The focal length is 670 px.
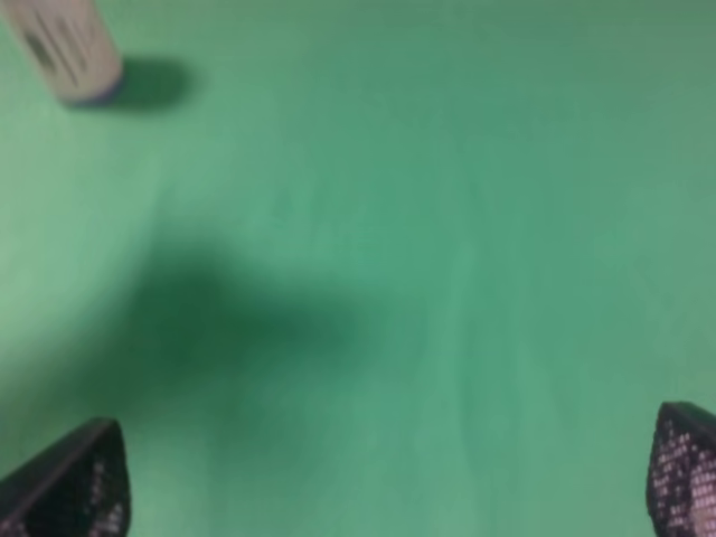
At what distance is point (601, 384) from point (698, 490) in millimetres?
284

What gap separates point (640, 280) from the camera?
41.1cm

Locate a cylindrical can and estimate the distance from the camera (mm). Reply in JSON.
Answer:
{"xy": [64, 47], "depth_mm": 501}

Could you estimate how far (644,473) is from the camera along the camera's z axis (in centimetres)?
34.8

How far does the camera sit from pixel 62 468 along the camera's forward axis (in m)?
0.105

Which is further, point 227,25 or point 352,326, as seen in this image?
point 227,25

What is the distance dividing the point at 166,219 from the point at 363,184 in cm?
14.1

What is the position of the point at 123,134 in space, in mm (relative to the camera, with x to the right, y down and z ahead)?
(-180, -108, 528)

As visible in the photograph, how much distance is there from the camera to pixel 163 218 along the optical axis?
18.74 inches

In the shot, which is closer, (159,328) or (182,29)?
(159,328)

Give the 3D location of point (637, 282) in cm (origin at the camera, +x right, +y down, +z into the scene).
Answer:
(17.0, 0.6, 41.0)

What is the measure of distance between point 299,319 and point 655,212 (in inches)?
9.40

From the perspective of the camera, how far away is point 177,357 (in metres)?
0.411

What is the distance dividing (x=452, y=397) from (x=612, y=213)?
6.61 inches

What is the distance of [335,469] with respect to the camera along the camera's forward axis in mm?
366

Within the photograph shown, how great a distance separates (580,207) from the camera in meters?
0.447

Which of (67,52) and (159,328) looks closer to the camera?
(159,328)

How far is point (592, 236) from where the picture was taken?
0.432 metres
